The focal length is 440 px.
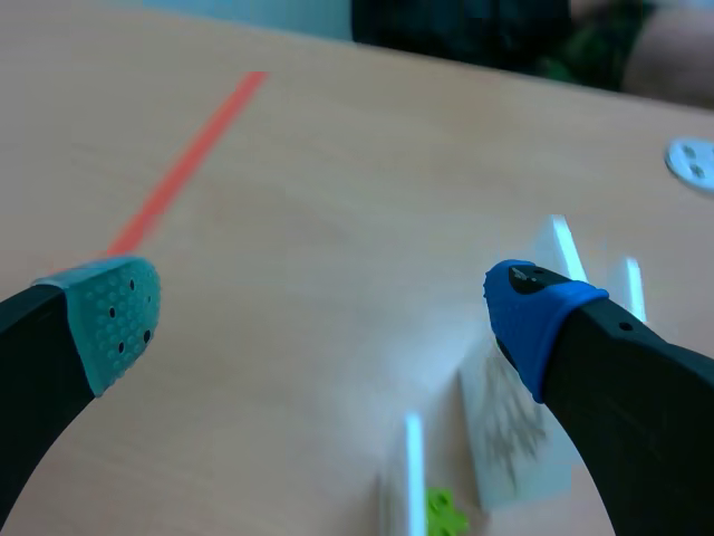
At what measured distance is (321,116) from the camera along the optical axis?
0.449 meters

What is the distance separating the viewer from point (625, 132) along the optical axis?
46.2cm

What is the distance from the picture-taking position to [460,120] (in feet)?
1.504

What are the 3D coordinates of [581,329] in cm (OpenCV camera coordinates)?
(4.2, 1.2, 8.4)

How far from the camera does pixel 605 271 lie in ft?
1.178

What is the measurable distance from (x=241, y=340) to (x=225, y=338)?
0.011 meters

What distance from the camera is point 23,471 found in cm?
8.2

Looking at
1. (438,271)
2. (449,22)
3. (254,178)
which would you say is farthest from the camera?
(449,22)

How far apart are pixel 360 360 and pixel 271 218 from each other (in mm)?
146

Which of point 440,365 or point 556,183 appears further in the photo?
point 556,183

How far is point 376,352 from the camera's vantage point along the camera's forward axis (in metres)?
0.307

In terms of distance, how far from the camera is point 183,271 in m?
0.334

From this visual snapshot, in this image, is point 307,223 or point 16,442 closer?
point 16,442

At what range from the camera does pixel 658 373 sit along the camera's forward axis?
2.60 inches

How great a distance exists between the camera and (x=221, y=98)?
0.458 meters

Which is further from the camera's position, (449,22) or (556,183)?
(449,22)

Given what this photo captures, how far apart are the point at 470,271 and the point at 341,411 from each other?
0.150 meters

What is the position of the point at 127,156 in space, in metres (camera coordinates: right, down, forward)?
(-0.219, -0.101, 0.402)

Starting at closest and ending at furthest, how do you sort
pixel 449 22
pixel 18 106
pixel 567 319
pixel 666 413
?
1. pixel 666 413
2. pixel 567 319
3. pixel 18 106
4. pixel 449 22

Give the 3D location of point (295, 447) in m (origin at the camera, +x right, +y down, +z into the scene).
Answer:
(-0.042, 0.112, 0.268)

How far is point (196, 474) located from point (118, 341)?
19.0 cm

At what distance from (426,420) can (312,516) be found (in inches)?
3.52

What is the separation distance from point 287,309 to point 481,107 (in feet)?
1.032
